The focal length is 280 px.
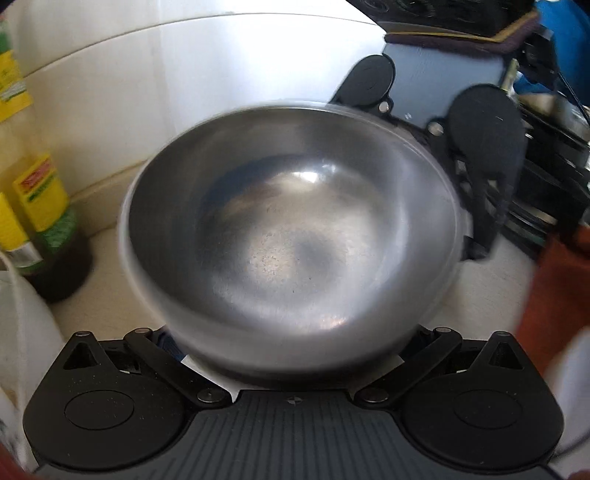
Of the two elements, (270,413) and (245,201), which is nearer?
(270,413)

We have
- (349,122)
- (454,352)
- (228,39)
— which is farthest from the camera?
(228,39)

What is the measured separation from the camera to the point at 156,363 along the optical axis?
0.232ft

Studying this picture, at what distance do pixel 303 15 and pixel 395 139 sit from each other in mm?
259

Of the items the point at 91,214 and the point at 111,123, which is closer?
the point at 111,123

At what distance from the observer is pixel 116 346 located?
0.079 meters

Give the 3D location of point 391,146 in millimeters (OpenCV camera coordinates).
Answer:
(44, -46, 112)

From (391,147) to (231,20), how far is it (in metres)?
0.230

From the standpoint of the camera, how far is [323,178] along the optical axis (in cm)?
13.4

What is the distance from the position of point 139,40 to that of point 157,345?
25.2 centimetres

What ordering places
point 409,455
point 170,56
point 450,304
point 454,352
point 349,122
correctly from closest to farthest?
point 409,455 → point 454,352 → point 349,122 → point 450,304 → point 170,56

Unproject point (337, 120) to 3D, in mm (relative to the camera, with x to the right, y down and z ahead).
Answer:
(21, -62, 121)

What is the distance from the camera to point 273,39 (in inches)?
9.36

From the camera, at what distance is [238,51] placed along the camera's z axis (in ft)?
0.746

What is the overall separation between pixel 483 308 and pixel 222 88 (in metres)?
0.304

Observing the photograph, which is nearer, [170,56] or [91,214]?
[170,56]

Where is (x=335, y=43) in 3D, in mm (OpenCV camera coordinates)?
(52, -268, 281)

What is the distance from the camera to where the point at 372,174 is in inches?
4.78

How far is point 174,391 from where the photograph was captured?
0.060 metres

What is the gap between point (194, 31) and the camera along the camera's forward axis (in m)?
0.188

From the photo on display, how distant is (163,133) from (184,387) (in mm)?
253

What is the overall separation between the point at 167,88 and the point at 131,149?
0.228ft

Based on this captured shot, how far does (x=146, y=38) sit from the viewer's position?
0.166 m
